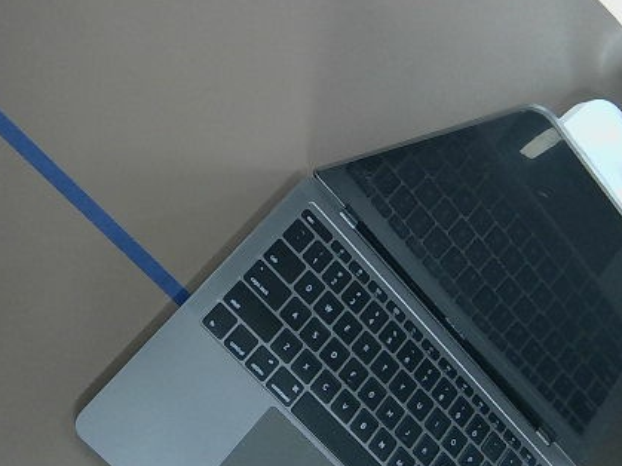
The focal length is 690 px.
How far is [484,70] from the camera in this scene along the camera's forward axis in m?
0.519

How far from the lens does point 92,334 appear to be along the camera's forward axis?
400 millimetres

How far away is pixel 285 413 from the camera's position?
1.449 ft

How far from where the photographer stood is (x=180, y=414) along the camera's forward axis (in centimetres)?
41.5

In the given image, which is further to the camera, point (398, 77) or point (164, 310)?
point (398, 77)

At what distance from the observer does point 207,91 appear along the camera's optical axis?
0.433 metres

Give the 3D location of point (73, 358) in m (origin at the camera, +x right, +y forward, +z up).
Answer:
(-0.138, 0.395, -0.073)

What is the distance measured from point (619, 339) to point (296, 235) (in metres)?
0.195

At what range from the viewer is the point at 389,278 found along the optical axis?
1.556 ft

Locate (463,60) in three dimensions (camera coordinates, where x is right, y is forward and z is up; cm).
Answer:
(11.2, 51.1, 12.8)

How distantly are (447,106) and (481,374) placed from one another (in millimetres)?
194

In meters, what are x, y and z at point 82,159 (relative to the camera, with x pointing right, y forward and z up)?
(-0.136, 0.401, 0.044)

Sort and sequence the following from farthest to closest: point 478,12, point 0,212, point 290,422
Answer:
point 478,12 > point 290,422 > point 0,212

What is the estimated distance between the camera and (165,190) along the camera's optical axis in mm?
420

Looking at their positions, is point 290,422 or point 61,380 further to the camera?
point 290,422

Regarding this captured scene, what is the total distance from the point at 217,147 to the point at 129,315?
0.118 metres

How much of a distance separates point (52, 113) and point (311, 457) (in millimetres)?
267

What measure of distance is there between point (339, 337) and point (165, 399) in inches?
4.70

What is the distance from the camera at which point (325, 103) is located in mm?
466

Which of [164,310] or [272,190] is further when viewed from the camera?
[272,190]

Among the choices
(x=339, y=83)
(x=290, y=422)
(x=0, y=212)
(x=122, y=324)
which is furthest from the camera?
(x=339, y=83)

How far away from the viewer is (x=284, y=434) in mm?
440

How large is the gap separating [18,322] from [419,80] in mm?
312
